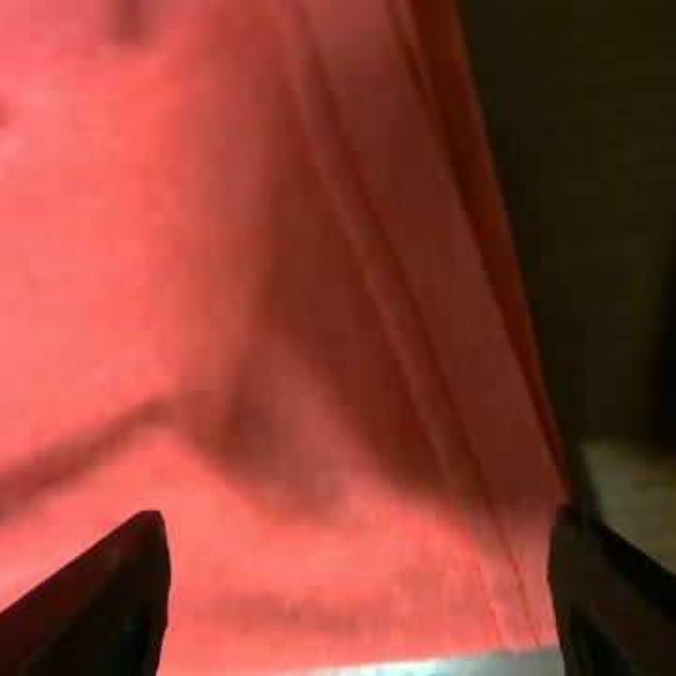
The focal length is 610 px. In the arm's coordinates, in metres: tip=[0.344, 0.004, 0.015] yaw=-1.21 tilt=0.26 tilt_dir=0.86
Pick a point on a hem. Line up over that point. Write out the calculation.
Hem: pixel (474, 376)
Where the gripper would land: (371, 489)
Gap right in the image ≈ 0.018 m
Gap up in the image ≈ 0.023 m
Image right, in the arm's axes = (cos(yaw), sin(yaw)) = (cos(-1.21), sin(-1.21)) = (0.353, -0.936)
Image up, in the arm's axes = (-sin(yaw), cos(yaw)) = (0.936, 0.353)
Move = gap right * image right + gap up * image up = 0.018 * (0.353, -0.936) + 0.023 * (0.936, 0.353) = (0.028, -0.009) m
Target = tip + move = (0.344, 0.004) + (0.028, -0.009) = (0.372, -0.005) m
Length of the move = sqrt(0.028^2 + (-0.009)^2) = 0.029 m
Lined up to begin with (within 0.02 m)? 0.029 >= 0.02, so no
